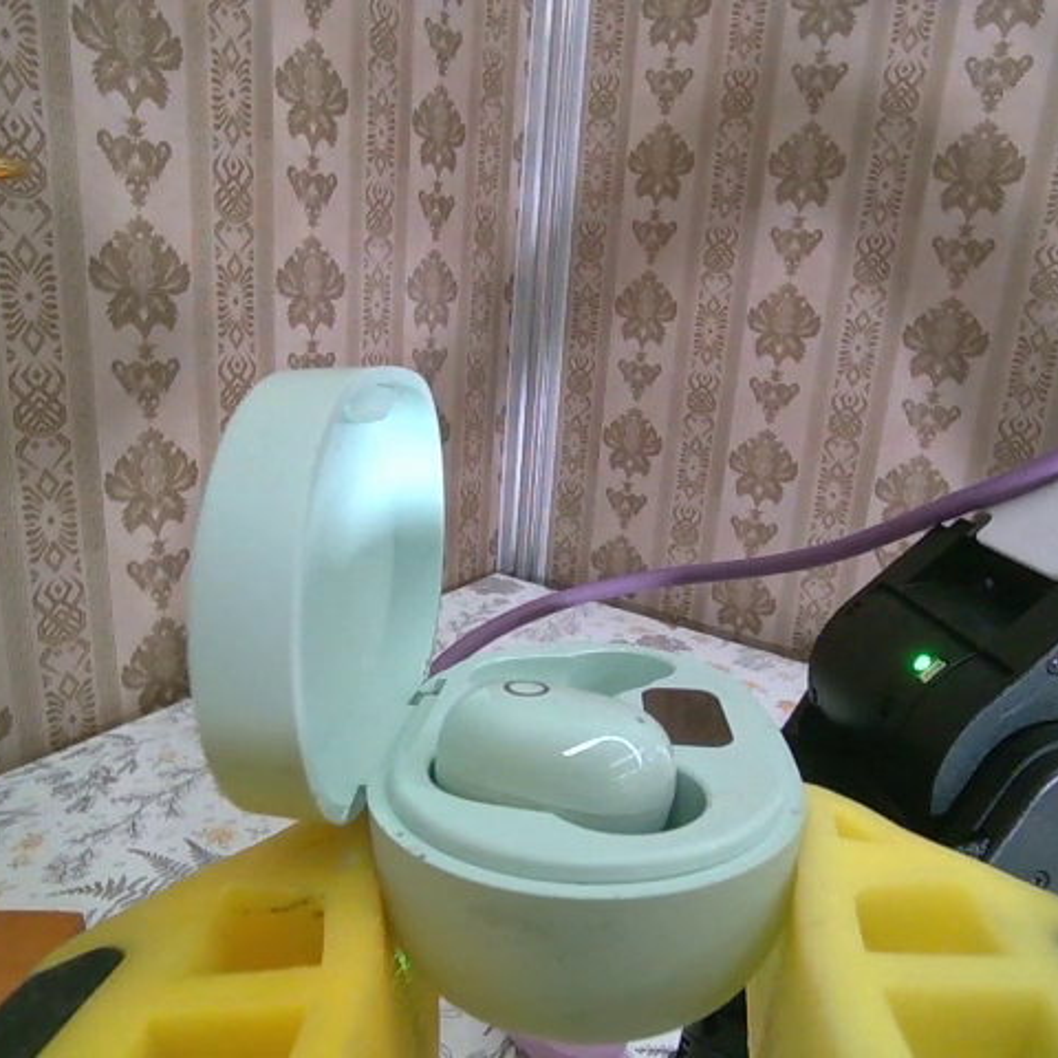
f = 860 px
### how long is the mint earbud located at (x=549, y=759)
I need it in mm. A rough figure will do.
21 mm.

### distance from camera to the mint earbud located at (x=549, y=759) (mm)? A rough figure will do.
70 mm.

